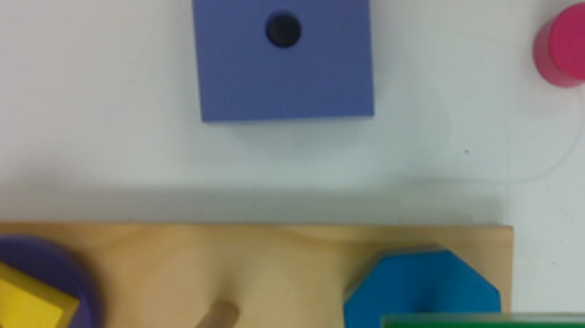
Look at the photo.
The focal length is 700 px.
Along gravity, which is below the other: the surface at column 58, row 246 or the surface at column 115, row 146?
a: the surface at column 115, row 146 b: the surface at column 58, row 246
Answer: a
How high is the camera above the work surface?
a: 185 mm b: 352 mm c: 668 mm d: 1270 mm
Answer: b
